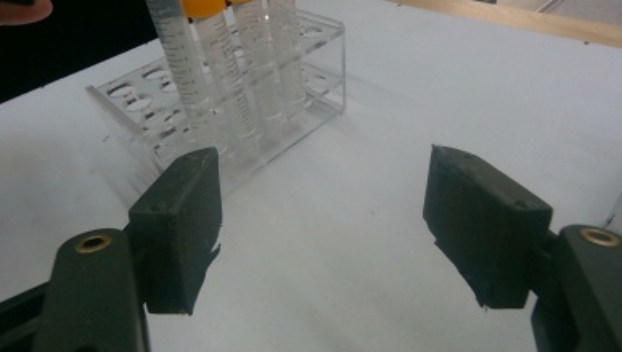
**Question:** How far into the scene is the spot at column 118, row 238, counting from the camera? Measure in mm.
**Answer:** 68 mm.

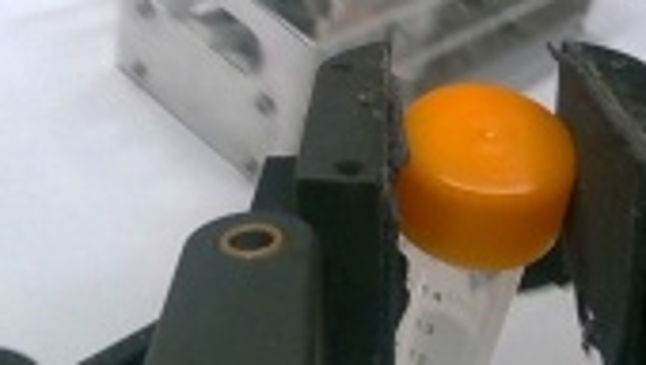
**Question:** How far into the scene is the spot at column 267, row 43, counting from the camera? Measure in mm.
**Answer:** 284 mm.

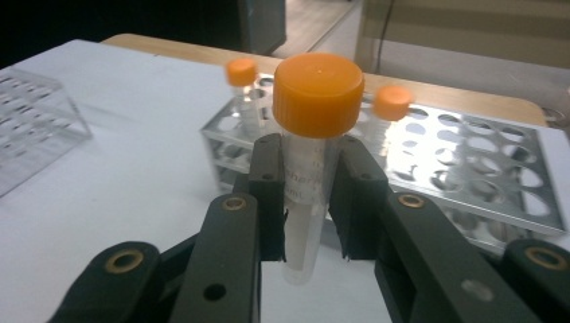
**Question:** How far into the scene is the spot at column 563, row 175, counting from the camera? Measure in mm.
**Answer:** 291 mm.

